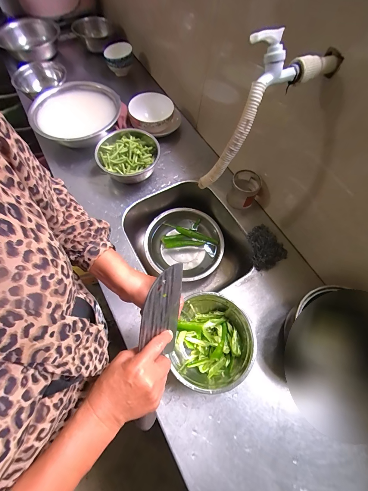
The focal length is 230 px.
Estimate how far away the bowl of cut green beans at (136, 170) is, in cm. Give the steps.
Endpoints: (94, 155), (159, 155)
True span: about 20.9 cm
Apparent span = 159 - 94 = 65 px
Depth = focal length * true span / apparent span = 230 * 20.9 / 65 = 74.0 cm
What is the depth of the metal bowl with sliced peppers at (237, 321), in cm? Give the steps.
Endpoints: (212, 292), (212, 394)
True span: about 22.9 cm
Apparent span = 394 - 292 = 102 px
Depth = focal length * true span / apparent span = 230 * 22.9 / 102 = 51.6 cm
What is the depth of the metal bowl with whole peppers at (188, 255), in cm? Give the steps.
Endpoints: (143, 244), (224, 244)
True span: about 28.6 cm
Apparent span = 224 - 143 = 81 px
Depth = focal length * true span / apparent span = 230 * 28.6 / 81 = 81.2 cm
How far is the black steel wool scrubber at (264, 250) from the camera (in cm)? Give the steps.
Endpoints: (251, 230), (275, 265)
True span: about 12.0 cm
Apparent span = sqrt((275 - 251)^2 + (265 - 230)^2) = 42 px
Depth = focal length * true span / apparent span = 230 * 12.0 / 42 = 65.7 cm
